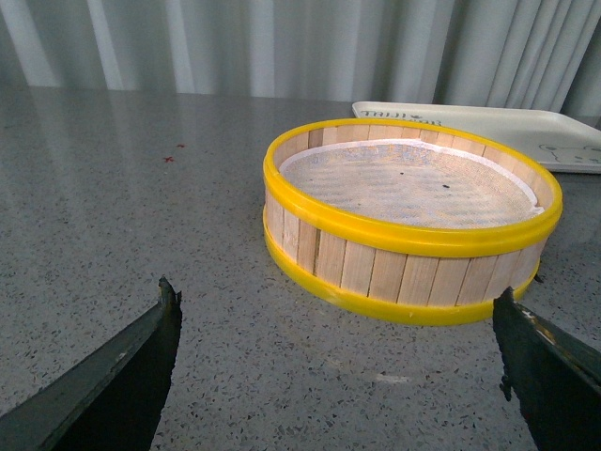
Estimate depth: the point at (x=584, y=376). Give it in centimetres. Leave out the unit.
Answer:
7.1
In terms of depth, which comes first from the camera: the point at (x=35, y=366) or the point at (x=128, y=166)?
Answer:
point at (x=35, y=366)
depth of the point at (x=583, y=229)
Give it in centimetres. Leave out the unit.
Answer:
34.8
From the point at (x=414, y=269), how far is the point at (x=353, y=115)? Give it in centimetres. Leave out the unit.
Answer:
51.4
